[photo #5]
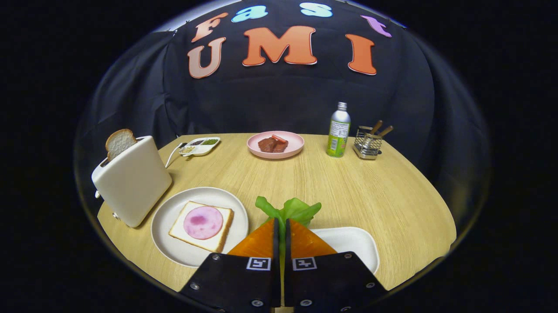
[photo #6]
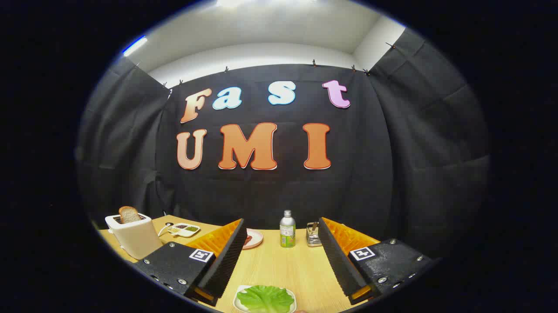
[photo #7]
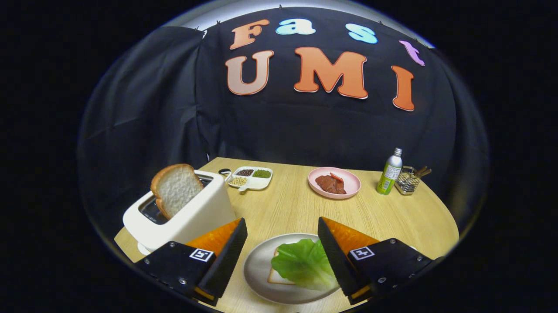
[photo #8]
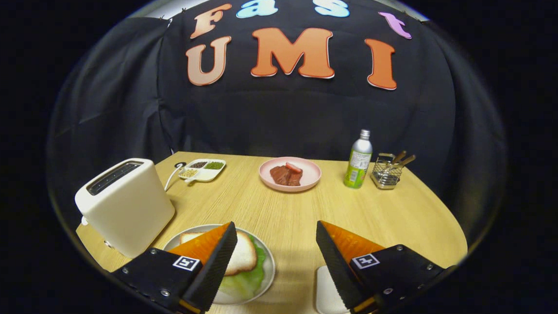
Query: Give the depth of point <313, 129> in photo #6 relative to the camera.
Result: 31.9 inches
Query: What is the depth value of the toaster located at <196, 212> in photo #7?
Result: 6.2 inches
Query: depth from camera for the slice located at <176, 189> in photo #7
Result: 6.6 inches
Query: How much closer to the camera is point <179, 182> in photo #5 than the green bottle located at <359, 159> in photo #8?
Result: 3.3 inches
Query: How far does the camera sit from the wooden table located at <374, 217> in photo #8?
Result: 12.4 inches
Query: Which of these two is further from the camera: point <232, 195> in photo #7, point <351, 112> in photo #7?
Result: Point <351, 112> in photo #7
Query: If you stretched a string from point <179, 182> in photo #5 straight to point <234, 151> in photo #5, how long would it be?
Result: 9.5 inches
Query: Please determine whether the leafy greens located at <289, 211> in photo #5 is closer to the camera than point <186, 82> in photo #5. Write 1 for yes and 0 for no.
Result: 1
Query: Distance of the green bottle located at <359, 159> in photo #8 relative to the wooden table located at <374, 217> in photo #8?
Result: 7.4 inches
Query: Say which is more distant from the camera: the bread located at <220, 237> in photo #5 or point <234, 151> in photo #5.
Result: Point <234, 151> in photo #5
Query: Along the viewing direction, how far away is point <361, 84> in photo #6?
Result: 31.2 inches
